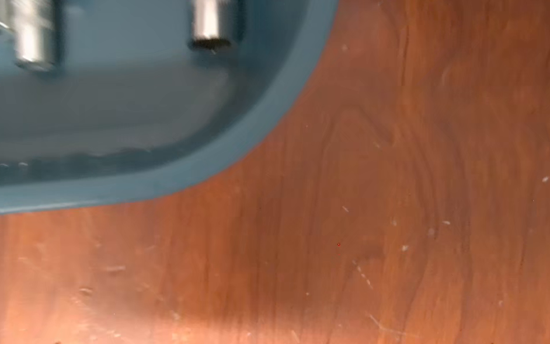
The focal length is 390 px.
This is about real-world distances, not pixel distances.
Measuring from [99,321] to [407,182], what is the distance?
127 mm

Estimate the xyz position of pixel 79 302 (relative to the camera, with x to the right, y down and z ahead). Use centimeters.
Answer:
(-7.5, 4.7, 13.7)

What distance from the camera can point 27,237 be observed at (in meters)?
0.134

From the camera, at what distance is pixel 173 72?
0.144m

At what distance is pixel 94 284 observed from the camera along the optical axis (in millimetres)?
138

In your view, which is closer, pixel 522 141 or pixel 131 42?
pixel 131 42

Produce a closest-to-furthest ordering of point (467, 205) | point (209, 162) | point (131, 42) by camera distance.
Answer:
1. point (209, 162)
2. point (131, 42)
3. point (467, 205)

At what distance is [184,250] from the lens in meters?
0.144

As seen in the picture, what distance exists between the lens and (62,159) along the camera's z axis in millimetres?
135

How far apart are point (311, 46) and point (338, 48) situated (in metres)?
0.072

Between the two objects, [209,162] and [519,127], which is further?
[519,127]

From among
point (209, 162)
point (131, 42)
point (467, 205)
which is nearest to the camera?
point (209, 162)

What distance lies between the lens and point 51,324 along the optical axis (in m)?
0.135

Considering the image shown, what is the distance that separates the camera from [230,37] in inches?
5.37

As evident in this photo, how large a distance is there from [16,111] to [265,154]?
95 mm

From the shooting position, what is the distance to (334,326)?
0.154 m

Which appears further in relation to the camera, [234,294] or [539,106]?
[539,106]

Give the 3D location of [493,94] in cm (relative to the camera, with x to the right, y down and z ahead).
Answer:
(7.9, -2.6, 16.8)

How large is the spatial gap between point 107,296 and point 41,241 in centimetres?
3.2

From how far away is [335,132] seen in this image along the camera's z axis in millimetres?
156

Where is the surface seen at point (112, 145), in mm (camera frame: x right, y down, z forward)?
(-61, -9, 139)

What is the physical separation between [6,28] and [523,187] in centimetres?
19.8

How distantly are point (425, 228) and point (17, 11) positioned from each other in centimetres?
16.5
